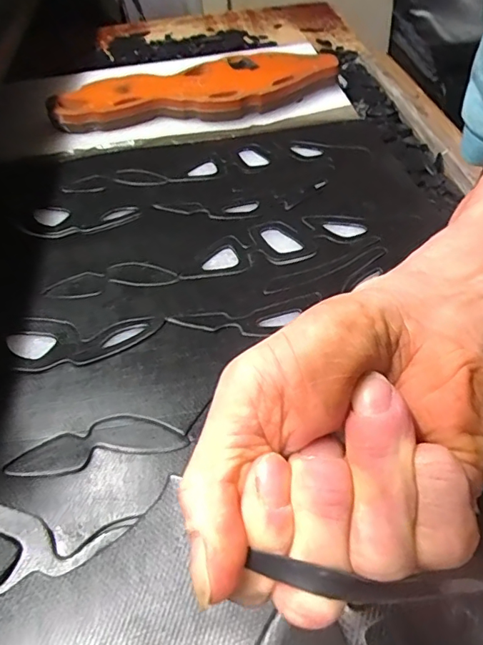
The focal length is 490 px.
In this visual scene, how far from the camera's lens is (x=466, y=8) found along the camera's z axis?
1.86 metres

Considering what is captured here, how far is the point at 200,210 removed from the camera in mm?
423

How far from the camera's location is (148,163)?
491mm

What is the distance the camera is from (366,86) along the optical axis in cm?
61.3

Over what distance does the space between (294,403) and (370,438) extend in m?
0.02

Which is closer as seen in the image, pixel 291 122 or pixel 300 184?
pixel 300 184

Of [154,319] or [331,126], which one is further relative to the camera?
[331,126]

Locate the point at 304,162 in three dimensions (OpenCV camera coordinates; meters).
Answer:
(0.059, -0.149, 0.461)

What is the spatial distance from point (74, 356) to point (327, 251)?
199mm

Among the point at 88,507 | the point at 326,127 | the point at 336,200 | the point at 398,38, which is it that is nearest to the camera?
the point at 88,507

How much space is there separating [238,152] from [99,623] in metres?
0.41

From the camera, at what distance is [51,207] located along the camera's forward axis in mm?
449

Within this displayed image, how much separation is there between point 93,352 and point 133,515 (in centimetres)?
11.8

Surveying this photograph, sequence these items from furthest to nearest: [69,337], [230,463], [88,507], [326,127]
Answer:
[326,127]
[69,337]
[88,507]
[230,463]

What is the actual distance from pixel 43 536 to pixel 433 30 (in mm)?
1906

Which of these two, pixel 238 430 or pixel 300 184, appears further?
pixel 300 184

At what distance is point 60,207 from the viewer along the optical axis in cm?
44.7

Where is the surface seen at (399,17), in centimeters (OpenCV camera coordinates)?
(56.2, -108.7, 175.7)

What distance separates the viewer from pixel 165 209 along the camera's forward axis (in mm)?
430

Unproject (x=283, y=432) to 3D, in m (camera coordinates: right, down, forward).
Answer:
(0.012, 0.033, 0.146)

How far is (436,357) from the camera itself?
160 millimetres

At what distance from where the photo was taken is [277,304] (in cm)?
34.2

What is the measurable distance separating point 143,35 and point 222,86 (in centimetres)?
36.8
